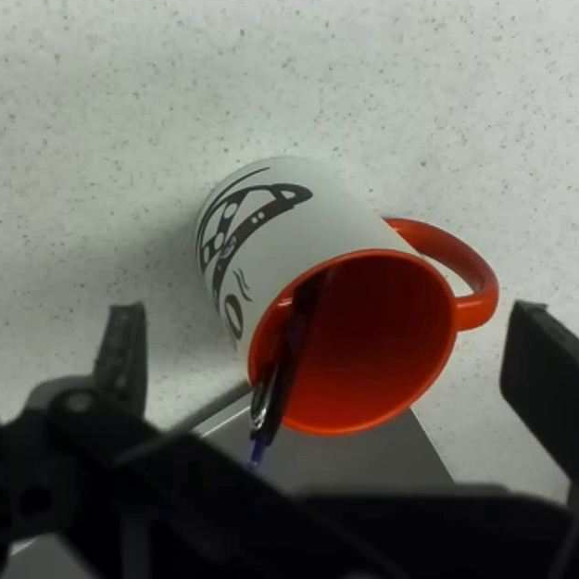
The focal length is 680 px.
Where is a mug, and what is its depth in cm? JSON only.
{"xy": [288, 230], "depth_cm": 25.9}
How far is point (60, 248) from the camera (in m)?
0.317
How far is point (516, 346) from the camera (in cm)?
15.5
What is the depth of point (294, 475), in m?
0.390
